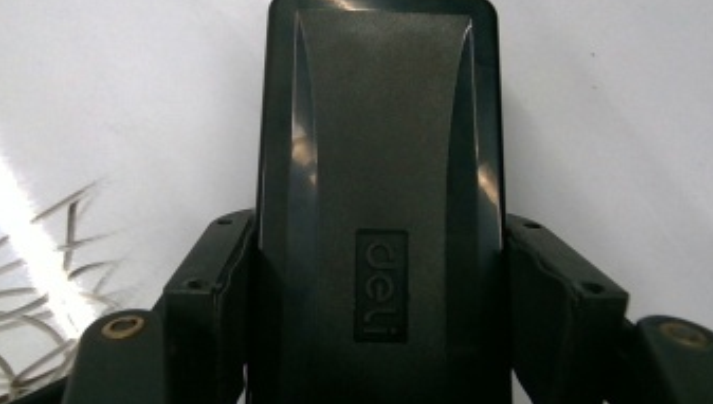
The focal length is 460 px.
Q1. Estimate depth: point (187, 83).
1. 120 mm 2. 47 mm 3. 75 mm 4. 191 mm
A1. 1.

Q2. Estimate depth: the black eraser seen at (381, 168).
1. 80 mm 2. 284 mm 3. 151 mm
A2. 1.

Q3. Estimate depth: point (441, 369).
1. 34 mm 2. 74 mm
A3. 2.

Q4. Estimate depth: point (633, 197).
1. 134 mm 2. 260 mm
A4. 1.

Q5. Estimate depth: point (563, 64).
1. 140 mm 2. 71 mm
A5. 1.

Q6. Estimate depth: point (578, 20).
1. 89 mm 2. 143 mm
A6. 2.

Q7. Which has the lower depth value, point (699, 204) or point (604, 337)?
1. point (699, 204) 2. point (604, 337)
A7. 2.

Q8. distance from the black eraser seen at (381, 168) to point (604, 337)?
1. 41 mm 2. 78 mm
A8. 1.

